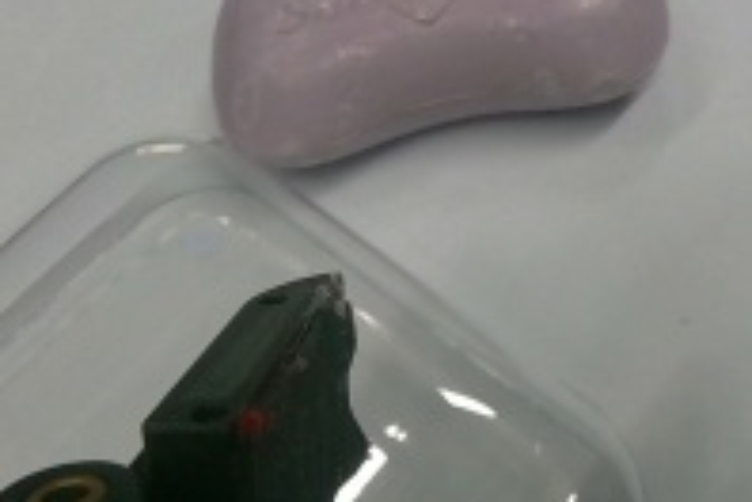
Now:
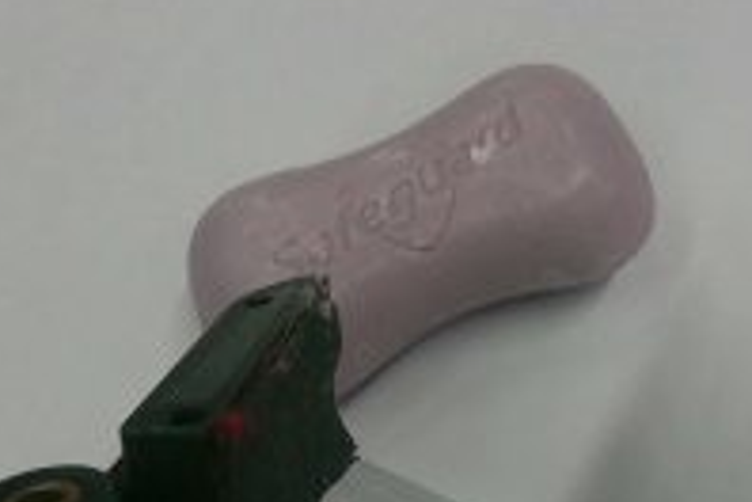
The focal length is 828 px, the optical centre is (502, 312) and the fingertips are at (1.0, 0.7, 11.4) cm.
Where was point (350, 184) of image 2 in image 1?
out of view
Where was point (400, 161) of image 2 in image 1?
out of view
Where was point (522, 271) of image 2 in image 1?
[515, 67]
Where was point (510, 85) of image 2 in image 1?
out of view
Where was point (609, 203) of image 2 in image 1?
[618, 14]
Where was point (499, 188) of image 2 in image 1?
out of view
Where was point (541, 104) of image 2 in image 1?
out of view
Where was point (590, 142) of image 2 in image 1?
out of view
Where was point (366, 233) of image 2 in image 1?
[375, 0]
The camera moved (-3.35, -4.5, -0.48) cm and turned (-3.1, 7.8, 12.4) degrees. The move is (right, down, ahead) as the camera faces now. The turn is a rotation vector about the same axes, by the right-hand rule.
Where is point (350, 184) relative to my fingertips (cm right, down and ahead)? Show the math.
Same point in image 1: out of view, so can't triangulate
Depth ≈ 16.0 cm
Right of the camera = (x − centre x) × depth / focal length = (350 − 502) × 16.0 / 828 = -2.9 cm
Down from the camera = (y − centre y) × depth / focal length = (184 − 312) × 16.0 / 828 = -2.5 cm
Offset = (right, down, depth) − fingertips = (-2.9, -2.5, 16.0) − (1.0, 0.7, 11.4) = (-3.9, -3.2, 4.6) cm
If I closed now, would that point be between the fingertips? no
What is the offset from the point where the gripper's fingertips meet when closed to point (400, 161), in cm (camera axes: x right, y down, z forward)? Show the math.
Same point in image 1: out of view, so can't triangulate
Depth ≈ 16.1 cm
Right of the camera = (x − centre x) × depth / focal length = (400 − 502) × 16.1 / 828 = -2.0 cm
Down from the camera = (y − centre y) × depth / focal length = (161 − 312) × 16.1 / 828 = -2.9 cm
Offset = (right, down, depth) − fingertips = (-2.0, -2.9, 16.1) − (1.0, 0.7, 11.4) = (-3.0, -3.6, 4.7) cm
If I closed now, would that point be between the fingertips? no
